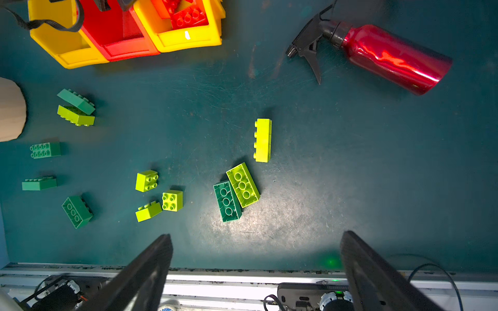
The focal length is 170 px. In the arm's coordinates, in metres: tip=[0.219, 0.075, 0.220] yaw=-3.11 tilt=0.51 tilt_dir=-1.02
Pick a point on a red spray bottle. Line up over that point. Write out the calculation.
Red spray bottle: pixel (410, 65)
Where the gripper would land: (280, 171)
Error right in the picture ≈ 0.160 m
Error up in the picture ≈ 0.136 m
Picture right, in the arm's axes = (cos(yaw), sin(yaw)) = (cos(-3.11), sin(-3.11)) = (-1.000, -0.032)
Picture up, in the arm's axes = (-sin(yaw), cos(yaw)) = (0.032, -1.000)
Move = error right × picture right + error up × picture up = 0.160 × (-1.000, -0.032) + 0.136 × (0.032, -1.000) = (-0.156, -0.141) m
Goal = tip + move = (0.219, 0.075) + (-0.156, -0.141) = (0.063, -0.066) m
Distance to move = √((-0.156)² + (-0.141)²) = 0.210 m
Lined up before moving (within 0.02 m)? 0.210 ≥ 0.02, so no
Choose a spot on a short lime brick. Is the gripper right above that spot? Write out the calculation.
Short lime brick: pixel (239, 175)
Where the gripper would land: (280, 171)
Error right in the picture ≈ -0.068 m
Error up in the picture ≈ -0.008 m
Picture right, in the arm's axes = (cos(yaw), sin(yaw)) = (cos(-3.11), sin(-3.11)) = (-1.000, -0.032)
Picture up, in the arm's axes = (-sin(yaw), cos(yaw)) = (0.032, -1.000)
Move = error right × picture right + error up × picture up = -0.068 × (-1.000, -0.032) + (-0.008) × (0.032, -1.000) = (0.068, 0.010) m
Goal = tip + move = (0.219, 0.075) + (0.068, 0.010) = (0.287, 0.085) m
Distance to move = √(0.068² + 0.010²) = 0.069 m
Lined up (within 0.02 m)? 0.069 ≥ 0.02, so no
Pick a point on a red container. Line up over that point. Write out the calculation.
Red container: pixel (113, 28)
Where the gripper would land: (280, 171)
Error right in the picture ≈ -0.319 m
Error up in the picture ≈ 0.250 m
Picture right, in the arm's axes = (cos(yaw), sin(yaw)) = (cos(-3.11), sin(-3.11)) = (-1.000, -0.032)
Picture up, in the arm's axes = (-sin(yaw), cos(yaw)) = (0.032, -1.000)
Move = error right × picture right + error up × picture up = -0.319 × (-1.000, -0.032) + 0.250 × (0.032, -1.000) = (0.327, -0.240) m
Goal = tip + move = (0.219, 0.075) + (0.327, -0.240) = (0.546, -0.165) m
Distance to move = √(0.327² + (-0.240)²) = 0.406 m
Lined up before moving (within 0.02 m)? 0.406 ≥ 0.02, so no
